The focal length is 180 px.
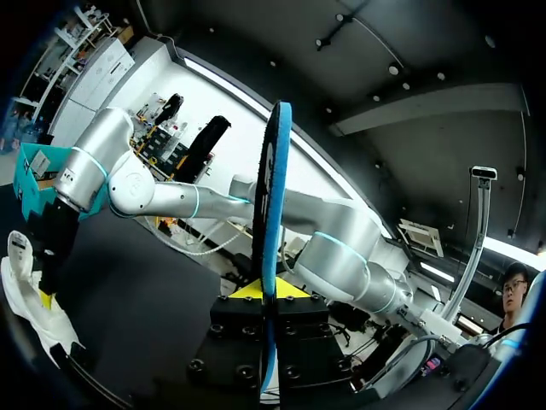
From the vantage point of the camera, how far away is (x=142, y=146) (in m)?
2.12

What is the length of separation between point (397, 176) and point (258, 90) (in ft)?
10.35

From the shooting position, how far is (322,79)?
222.4 cm

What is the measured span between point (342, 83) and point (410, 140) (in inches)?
53.76

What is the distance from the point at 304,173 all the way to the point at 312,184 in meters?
0.28

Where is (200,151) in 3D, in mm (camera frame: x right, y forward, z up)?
(-899, 2072, 732)

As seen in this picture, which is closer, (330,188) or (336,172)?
(336,172)

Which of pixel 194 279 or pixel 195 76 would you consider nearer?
pixel 194 279

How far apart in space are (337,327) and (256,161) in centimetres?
370.3

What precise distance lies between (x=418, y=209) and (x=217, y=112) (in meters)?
4.79

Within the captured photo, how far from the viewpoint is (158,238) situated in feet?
2.56

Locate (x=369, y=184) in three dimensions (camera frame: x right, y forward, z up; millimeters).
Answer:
(2098, 3409, 525)

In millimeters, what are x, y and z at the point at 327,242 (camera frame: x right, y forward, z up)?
(98, 301, -57)

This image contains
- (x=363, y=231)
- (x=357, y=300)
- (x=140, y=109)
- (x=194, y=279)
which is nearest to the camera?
(x=363, y=231)

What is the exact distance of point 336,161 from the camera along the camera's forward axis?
125.58 inches

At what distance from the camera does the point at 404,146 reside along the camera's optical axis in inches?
87.49

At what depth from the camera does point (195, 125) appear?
278.9cm

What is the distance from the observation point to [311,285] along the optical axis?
296 millimetres

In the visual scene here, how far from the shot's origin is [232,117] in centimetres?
296.6

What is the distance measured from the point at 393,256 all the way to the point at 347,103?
13.377 ft

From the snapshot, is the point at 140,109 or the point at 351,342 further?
the point at 351,342

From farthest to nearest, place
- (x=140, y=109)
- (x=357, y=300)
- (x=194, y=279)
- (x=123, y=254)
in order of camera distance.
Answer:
(x=140, y=109), (x=194, y=279), (x=123, y=254), (x=357, y=300)

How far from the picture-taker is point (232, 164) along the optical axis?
3.06 m
